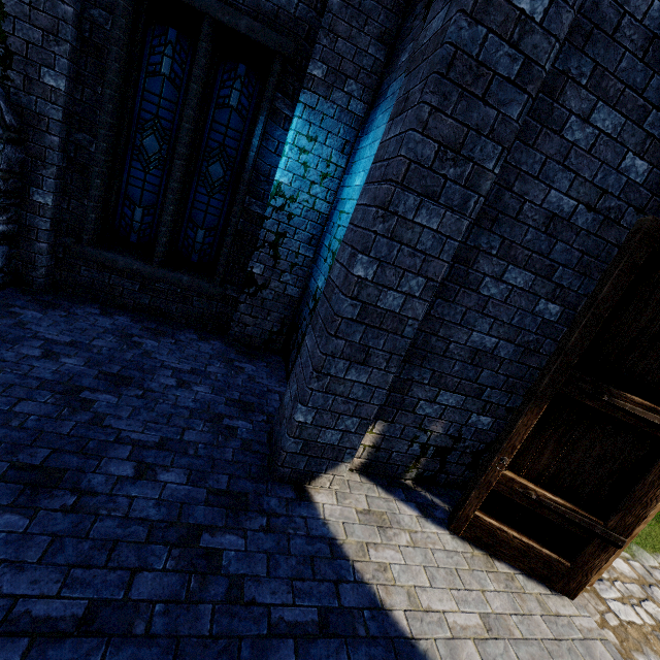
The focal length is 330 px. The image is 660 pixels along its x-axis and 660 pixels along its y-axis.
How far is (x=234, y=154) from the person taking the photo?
17.8 feet

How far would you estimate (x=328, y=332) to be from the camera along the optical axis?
293 cm

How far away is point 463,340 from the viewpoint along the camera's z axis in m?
3.54

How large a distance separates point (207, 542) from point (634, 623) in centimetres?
448

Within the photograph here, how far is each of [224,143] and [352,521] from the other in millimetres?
5670

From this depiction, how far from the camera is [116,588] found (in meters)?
2.12

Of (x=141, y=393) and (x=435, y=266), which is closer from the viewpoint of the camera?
(x=435, y=266)

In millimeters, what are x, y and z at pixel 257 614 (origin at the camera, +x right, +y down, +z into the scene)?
(-502, 1961, 2277)

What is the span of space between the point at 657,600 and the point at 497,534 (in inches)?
94.4

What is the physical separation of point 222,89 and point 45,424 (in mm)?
5091

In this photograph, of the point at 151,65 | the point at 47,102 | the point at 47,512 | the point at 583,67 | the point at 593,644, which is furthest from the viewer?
the point at 151,65

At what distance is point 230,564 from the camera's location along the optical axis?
2.51 meters

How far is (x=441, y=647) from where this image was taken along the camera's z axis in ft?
8.28

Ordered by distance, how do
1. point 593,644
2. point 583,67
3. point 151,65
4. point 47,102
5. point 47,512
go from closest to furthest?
point 47,512 < point 583,67 < point 593,644 < point 47,102 < point 151,65

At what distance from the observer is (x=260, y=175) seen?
5281 millimetres

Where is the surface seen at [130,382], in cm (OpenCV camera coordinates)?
(-241, 63, 398)

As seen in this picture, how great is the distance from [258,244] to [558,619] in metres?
5.79

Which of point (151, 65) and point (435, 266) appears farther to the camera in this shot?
point (151, 65)

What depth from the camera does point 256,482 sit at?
3307 mm

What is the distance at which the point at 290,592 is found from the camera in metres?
2.48

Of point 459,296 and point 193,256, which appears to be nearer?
point 459,296

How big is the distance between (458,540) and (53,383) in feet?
15.3

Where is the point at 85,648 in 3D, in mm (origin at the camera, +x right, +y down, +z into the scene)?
(-1358, 1764, 1830)
